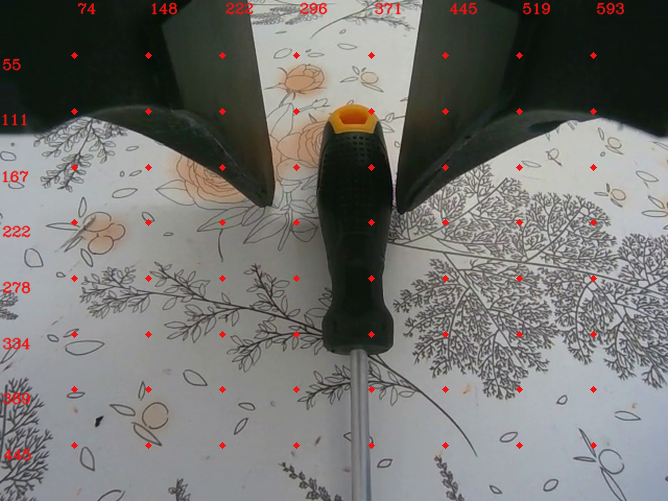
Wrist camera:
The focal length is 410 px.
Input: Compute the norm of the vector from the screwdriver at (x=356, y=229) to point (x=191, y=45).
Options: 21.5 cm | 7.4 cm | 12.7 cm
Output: 7.4 cm
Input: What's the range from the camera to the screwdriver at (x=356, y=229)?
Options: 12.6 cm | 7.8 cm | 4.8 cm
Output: 12.6 cm
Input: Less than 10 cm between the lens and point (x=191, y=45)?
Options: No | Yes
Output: Yes
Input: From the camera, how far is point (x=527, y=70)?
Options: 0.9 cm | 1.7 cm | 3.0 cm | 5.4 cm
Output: 5.4 cm
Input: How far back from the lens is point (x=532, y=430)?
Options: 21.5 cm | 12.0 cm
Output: 12.0 cm
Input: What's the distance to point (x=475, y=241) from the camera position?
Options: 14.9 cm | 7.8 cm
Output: 14.9 cm
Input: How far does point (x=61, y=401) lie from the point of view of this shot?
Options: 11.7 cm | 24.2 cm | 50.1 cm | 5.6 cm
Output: 11.7 cm
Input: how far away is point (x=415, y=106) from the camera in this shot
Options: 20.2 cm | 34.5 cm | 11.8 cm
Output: 11.8 cm
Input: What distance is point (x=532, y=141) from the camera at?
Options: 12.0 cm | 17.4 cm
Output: 17.4 cm
